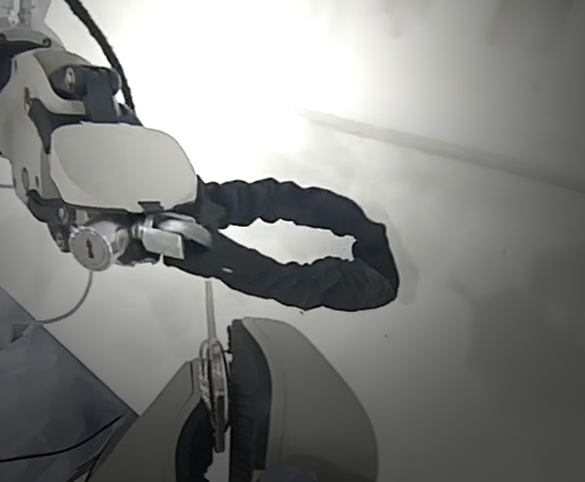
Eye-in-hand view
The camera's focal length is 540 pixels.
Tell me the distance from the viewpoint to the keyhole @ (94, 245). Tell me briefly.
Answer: 20.3 centimetres from the camera.
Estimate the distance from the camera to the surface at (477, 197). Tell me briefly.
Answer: Maybe 45.5 centimetres.
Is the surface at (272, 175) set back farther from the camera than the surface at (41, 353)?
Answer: No.
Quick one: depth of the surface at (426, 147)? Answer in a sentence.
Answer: It's 46.4 centimetres away.
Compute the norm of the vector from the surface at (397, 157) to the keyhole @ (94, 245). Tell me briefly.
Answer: About 33.3 centimetres.
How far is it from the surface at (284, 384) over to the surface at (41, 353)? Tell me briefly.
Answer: Straight line: 75.7 centimetres.
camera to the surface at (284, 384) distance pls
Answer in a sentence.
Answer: It's about 10.3 centimetres away.
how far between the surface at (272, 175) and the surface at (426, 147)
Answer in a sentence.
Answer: They're about 14.5 centimetres apart.
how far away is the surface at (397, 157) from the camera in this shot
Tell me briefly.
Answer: About 48.6 centimetres.
